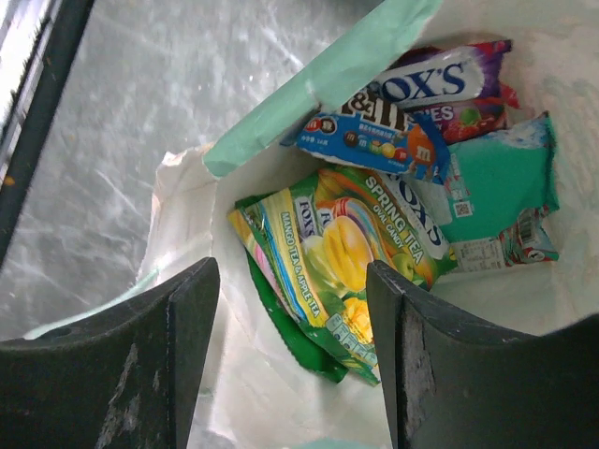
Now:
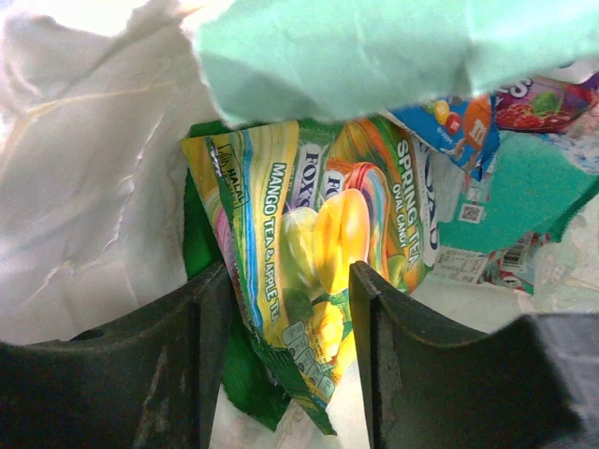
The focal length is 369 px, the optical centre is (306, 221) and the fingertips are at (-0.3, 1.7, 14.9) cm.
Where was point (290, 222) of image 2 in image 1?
[306, 247]
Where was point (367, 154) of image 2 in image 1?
[342, 192]
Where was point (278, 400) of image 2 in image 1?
[337, 366]
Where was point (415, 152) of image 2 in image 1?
[384, 181]
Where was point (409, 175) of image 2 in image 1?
[384, 197]
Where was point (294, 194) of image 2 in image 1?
[301, 228]
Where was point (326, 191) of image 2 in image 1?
[322, 222]
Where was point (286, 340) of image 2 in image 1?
[330, 328]
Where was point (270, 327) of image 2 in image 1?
[313, 319]
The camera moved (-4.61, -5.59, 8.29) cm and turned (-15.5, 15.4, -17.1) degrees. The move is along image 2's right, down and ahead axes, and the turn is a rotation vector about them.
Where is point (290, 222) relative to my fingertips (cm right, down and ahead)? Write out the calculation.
Same point in image 1: (306, 247)
Lens distortion: small
Without the rotation = (306, 247) rotated by (15.5, -15.4, 17.1) degrees = (212, 129)
Parallax in y = 129 - 222 = -93 px
Pixels from centre = 129 - 221 = -92 px
Depth = (focal length * move down - pixels from centre * move ahead) / parallax = (369 * (-5.59) - (-92) * 8.29) / (-93) = (-2062.71 - (-762.68)) / (-93) = -1300.03 / (-93) = 14.0 cm
Right of the camera = (x - centre x) * depth / focal length = (290 - 306) * 14.0 / 369 = -0.6 cm
Down from the camera = (y - centre y) * depth / focal length = (222 - 221) * 14.0 / 369 = 0.0 cm
Offset = (right, down, depth) - fingertips = (-0.6, 0.0, 14.0) - (-0.3, 1.7, 14.9) = (-0.3, -1.7, -0.9) cm
Between the fingers? maybe
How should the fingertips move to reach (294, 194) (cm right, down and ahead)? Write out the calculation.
Same point in image 1: (301, 228)
Lens distortion: small
Without the rotation = (301, 228) rotated by (15.5, -15.4, 17.1) degrees = (212, 108)
Parallax in y = 108 - 194 = -86 px
Pixels from centre = 108 - 221 = -113 px
Depth = (focal length * move down - pixels from centre * move ahead) / parallax = (369 * (-5.59) - (-113) * 8.29) / (-86) = (-2062.71 - (-936.77)) / (-86) = -1125.94 / (-86) = 13.1 cm
Right of the camera = (x - centre x) * depth / focal length = (294 - 306) * 13.1 / 369 = -0.4 cm
Down from the camera = (y - centre y) * depth / focal length = (194 - 221) * 13.1 / 369 = -1.0 cm
Offset = (right, down, depth) - fingertips = (-0.4, -1.0, 13.1) - (-0.3, 1.7, 14.9) = (-0.1, -2.7, -1.8) cm
Between the fingers? no
